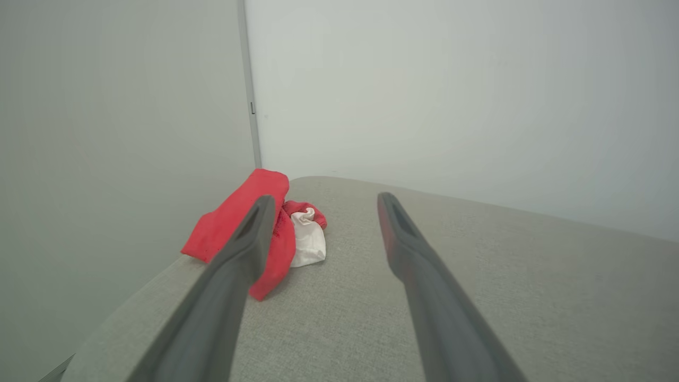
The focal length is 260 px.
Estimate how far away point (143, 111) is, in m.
0.527
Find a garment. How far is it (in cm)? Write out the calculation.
Position in the image: (310, 237)
Edges: (308, 207), (308, 264)
Apparent size = 264 - 207 = 57 px
True size ≈ 7.4 cm
Depth = focal length * true size / apparent size = 260 * 7.4 / 57 = 33.8 cm
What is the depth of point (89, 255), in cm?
47.3
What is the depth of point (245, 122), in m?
0.810
